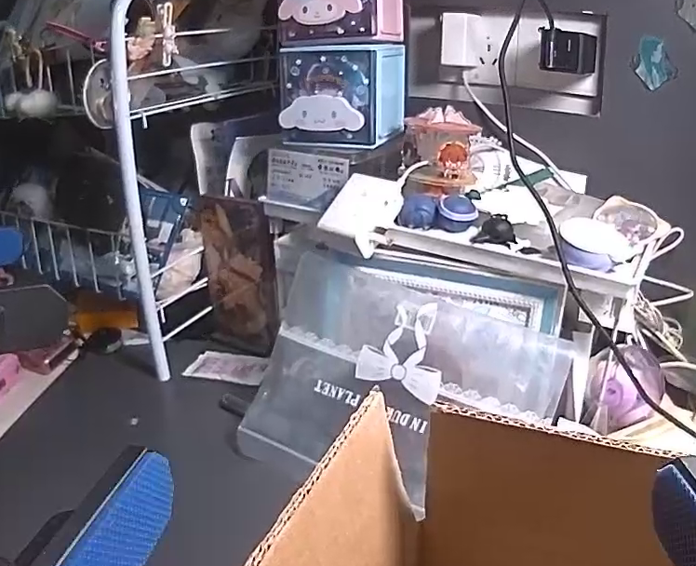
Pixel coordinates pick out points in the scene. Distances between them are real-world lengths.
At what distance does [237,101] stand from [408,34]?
20.8 centimetres

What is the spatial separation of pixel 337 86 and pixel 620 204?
256 millimetres

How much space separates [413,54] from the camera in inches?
22.00

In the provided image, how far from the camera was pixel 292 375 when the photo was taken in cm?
44.8

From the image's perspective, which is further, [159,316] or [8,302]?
[159,316]

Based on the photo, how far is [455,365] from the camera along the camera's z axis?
0.397 metres

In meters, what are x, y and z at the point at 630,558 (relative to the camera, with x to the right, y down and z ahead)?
(0.111, 0.111, 0.191)

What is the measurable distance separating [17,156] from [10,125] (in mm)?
44

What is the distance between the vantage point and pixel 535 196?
430 mm

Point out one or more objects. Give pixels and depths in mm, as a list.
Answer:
- open cardboard box (501,550): 217 mm

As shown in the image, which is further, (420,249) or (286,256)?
(286,256)

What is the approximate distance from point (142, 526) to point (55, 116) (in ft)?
1.652

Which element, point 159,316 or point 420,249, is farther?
point 159,316

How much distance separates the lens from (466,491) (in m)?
0.211

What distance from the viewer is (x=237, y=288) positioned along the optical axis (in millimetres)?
565

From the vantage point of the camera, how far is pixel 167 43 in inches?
17.90

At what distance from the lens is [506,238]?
0.408 meters

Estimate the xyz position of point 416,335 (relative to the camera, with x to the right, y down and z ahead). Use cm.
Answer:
(4.9, 3.8, 41.4)
